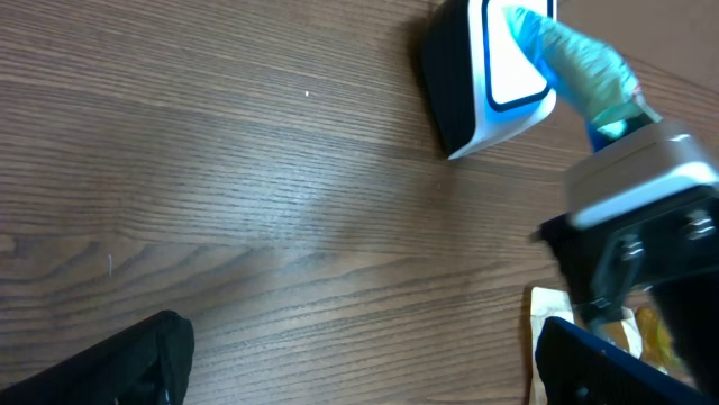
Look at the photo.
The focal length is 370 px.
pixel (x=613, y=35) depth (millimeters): 438
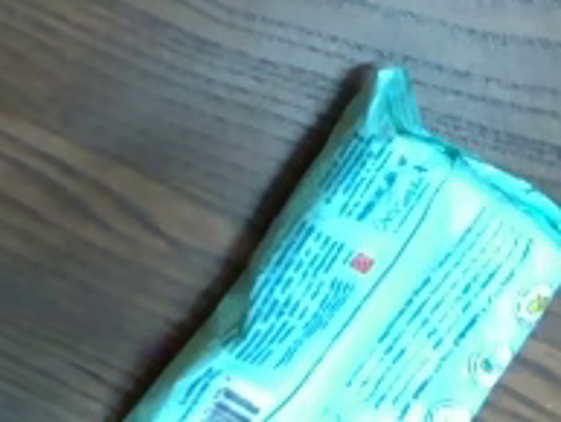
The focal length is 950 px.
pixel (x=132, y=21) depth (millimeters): 254
